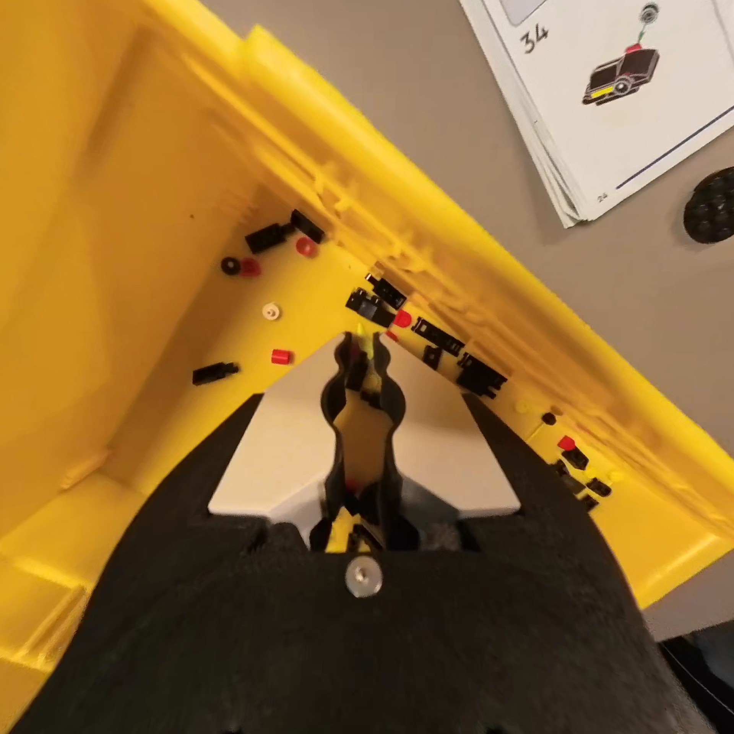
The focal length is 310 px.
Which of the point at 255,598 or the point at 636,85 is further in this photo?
the point at 636,85

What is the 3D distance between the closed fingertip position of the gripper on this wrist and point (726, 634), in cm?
55.6

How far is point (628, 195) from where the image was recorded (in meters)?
0.134

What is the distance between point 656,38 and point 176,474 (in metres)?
0.219

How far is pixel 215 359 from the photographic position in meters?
0.158

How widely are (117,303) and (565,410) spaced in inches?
7.05

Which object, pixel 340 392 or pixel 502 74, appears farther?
pixel 502 74

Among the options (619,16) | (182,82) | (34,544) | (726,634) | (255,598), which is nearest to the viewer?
(255,598)

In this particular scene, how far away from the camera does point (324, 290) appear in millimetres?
149

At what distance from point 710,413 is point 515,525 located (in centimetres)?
21.5

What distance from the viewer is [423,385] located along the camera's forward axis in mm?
100

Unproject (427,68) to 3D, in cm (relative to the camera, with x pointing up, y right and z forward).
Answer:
(12.1, 2.5, 12.5)

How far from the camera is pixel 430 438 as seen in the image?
3.18 inches

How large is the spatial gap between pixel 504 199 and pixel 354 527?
20.0 cm

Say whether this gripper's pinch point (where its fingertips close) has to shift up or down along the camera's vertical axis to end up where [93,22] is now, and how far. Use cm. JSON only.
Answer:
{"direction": "up", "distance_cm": 4.2}

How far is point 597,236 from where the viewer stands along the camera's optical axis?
149 millimetres

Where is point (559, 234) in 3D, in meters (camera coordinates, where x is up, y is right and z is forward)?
(0.064, 0.092, 0.148)

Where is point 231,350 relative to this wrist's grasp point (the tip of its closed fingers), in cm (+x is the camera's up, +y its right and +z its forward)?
(-0.7, -6.9, 0.5)

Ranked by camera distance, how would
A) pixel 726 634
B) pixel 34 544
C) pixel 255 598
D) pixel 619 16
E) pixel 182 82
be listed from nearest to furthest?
pixel 255 598
pixel 182 82
pixel 619 16
pixel 34 544
pixel 726 634

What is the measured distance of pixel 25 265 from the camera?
69mm

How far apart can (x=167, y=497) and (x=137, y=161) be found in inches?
3.15

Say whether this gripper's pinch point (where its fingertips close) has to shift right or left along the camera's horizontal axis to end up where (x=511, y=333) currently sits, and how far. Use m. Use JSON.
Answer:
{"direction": "right", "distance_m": 0.039}

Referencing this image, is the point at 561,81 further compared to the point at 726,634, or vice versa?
the point at 726,634

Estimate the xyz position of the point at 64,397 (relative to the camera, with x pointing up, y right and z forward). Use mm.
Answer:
(-11, -110, 112)

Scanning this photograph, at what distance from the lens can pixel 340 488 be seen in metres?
0.076

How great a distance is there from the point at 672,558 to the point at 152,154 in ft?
0.896

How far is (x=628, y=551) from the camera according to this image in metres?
0.174
